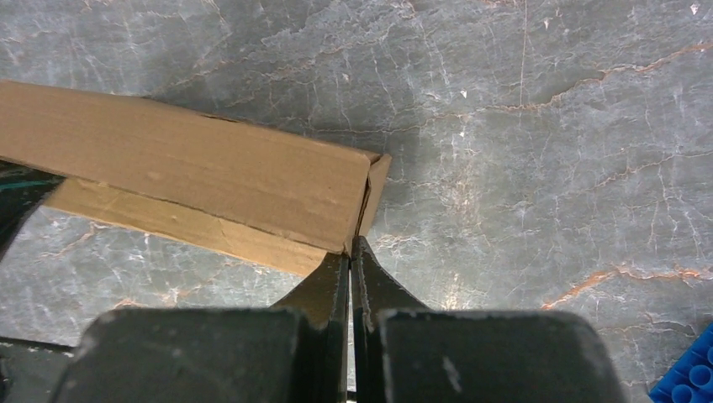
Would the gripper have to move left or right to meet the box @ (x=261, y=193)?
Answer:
left
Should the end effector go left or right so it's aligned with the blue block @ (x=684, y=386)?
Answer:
right
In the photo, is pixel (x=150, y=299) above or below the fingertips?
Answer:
below
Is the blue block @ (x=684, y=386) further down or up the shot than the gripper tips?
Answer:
down
